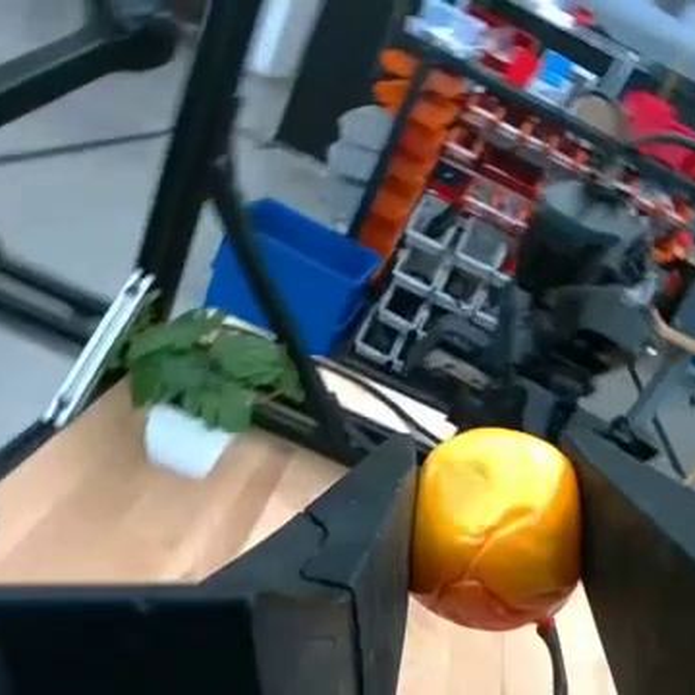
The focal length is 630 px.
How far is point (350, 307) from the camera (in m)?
2.376
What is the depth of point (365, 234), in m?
2.716
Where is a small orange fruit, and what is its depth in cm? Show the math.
Pixel: (499, 526)
Endpoints: (493, 630), (501, 428)
Span in the image = sqrt((501 - 493)^2 + (630 - 428)^2) = 202 px
Actual span ≈ 2.9 cm
Depth = focal length * actual span / span in the image = 630 * 2.9 / 202 = 9.0 cm
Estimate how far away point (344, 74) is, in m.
4.189
